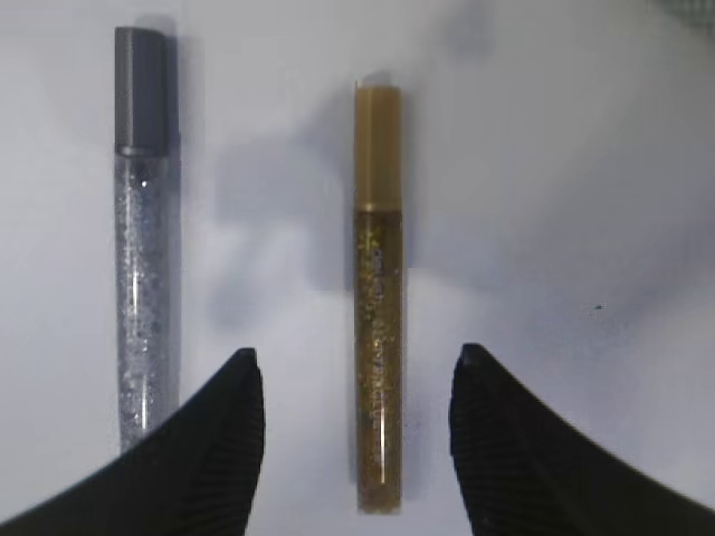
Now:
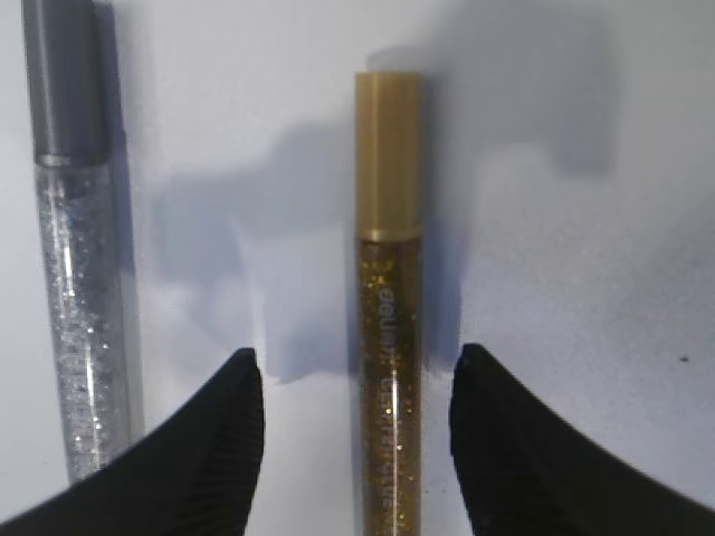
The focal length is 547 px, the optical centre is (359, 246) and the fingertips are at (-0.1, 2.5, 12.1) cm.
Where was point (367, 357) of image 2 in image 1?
[361, 303]
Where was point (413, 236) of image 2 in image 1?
[396, 209]
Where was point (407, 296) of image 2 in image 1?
[391, 255]
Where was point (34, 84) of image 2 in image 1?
[119, 91]
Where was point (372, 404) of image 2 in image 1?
[365, 340]
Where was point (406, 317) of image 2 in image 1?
[390, 271]
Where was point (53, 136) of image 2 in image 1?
[131, 132]
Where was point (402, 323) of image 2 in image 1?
[388, 276]
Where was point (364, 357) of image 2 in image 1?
[359, 301]
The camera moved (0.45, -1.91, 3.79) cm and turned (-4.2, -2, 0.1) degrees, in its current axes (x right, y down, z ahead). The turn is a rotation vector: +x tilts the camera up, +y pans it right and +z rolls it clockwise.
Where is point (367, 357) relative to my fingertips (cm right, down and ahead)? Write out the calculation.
In image 1: (361, 303)
Lens distortion: small
Corrected for the turn = (361, 303) rotated by (4.2, 2, -0.1) degrees = (380, 263)
Parallax in y = 263 - 357 = -94 px
Pixels from centre = 263 - 246 = 17 px
Depth = (focal length * move down - pixels from centre * move ahead) / parallax = (547 * (-1.91) - 17 * 3.79) / (-94) = (-1044.77 - 64.43) / (-94) = -1109.2 / (-94) = 11.8 cm
Right of the camera = (x - centre x) * depth / focal length = (367 - 359) * 11.8 / 547 = 0.2 cm
Down from the camera = (y - centre y) * depth / focal length = (357 - 246) * 11.8 / 547 = 2.4 cm
From the fingertips = (right, down, depth) - fingertips = (0.2, 2.4, 11.8) - (-0.1, 2.5, 12.1) = (0.3, -0.1, -0.3) cm
Between the fingers? yes
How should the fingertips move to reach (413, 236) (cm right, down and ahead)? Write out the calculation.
In image 1: (396, 209)
Lens distortion: small
Corrected for the turn = (396, 209) rotated by (4.2, 2, -0.1) degrees = (416, 168)
Parallax in y = 168 - 236 = -68 px
Pixels from centre = 168 - 246 = -78 px
Depth = (focal length * move down - pixels from centre * move ahead) / parallax = (547 * (-1.91) - (-78) * 3.79) / (-68) = (-1044.77 - (-295.62)) / (-68) = -749.15 / (-68) = 11.0 cm
Right of the camera = (x - centre x) * depth / focal length = (413 - 359) * 11.0 / 547 = 1.1 cm
Down from the camera = (y - centre y) * depth / focal length = (236 - 246) * 11.0 / 547 = -0.2 cm
From the fingertips = (right, down, depth) - fingertips = (1.1, -0.2, 11.0) - (-0.1, 2.5, 12.1) = (1.2, -2.7, -1.1) cm
Between the fingers? no
